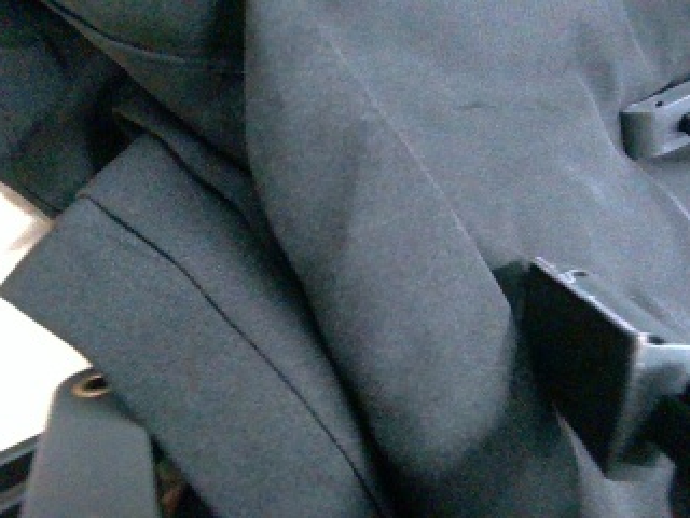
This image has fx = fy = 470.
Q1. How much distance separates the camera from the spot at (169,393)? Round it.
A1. about 7 cm

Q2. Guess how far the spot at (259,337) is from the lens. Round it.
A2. about 7 cm

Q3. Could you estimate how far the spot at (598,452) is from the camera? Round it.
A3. about 7 cm

